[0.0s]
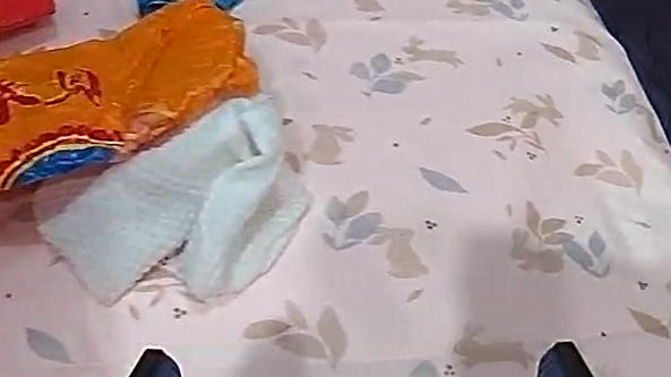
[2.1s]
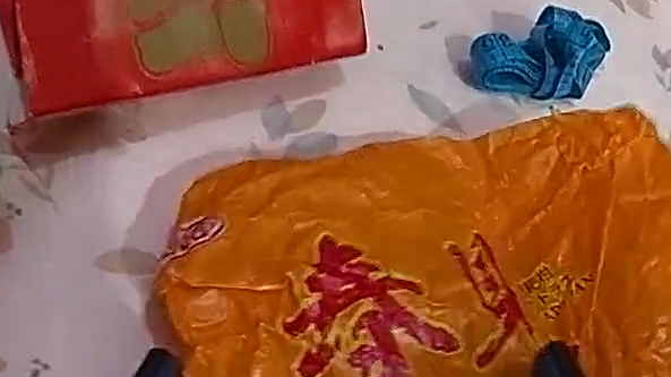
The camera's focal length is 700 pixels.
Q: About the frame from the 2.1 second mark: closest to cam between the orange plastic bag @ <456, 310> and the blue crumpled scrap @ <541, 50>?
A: orange plastic bag
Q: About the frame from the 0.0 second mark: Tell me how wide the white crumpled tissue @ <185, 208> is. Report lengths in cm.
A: 5.6
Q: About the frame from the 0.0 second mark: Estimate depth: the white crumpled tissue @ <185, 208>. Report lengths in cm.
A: 22.8
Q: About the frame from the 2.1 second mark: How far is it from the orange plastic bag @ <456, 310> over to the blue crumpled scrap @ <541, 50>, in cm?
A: 11.3
